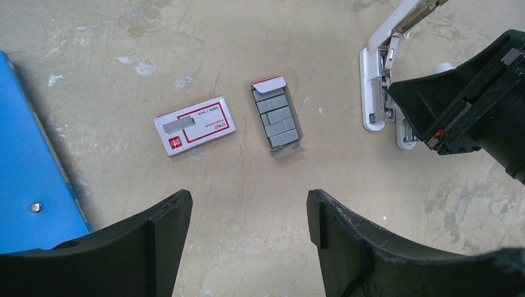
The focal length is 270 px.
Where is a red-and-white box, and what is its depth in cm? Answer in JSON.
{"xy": [197, 124], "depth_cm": 25.1}
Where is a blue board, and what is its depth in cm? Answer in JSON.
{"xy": [33, 179], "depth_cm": 20.2}
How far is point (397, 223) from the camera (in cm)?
35.1
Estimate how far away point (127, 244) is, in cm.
7.8
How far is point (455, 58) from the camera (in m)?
0.398
